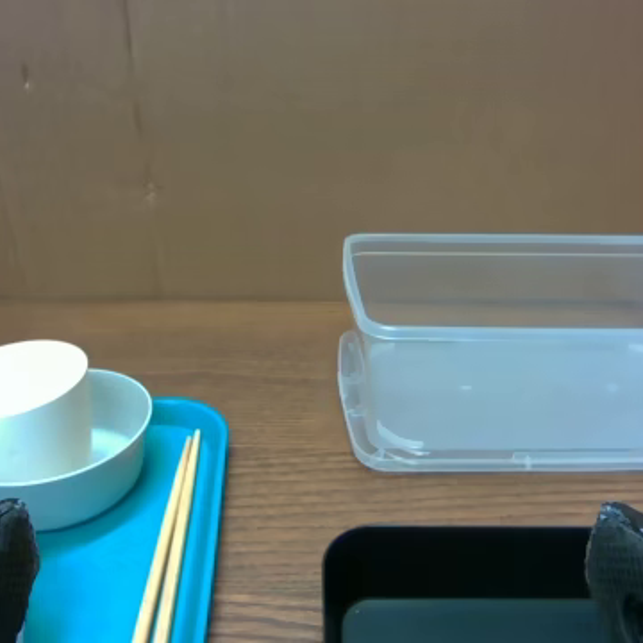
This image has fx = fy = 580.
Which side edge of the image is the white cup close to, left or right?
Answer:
left
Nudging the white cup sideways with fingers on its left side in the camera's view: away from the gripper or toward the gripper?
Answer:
toward the gripper
